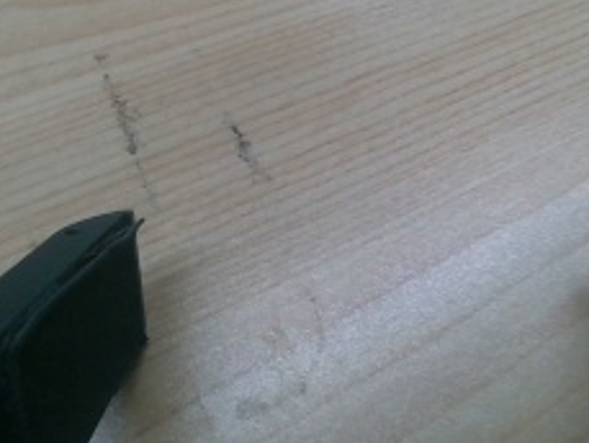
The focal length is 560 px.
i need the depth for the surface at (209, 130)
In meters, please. 0.119 meters
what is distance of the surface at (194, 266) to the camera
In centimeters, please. 10.7 centimeters
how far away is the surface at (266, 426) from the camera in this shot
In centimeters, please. 9.4 centimeters
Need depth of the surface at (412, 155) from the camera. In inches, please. 4.5 inches
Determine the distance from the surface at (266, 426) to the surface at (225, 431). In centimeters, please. 0.7 centimeters
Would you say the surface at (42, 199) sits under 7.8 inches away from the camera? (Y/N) Y
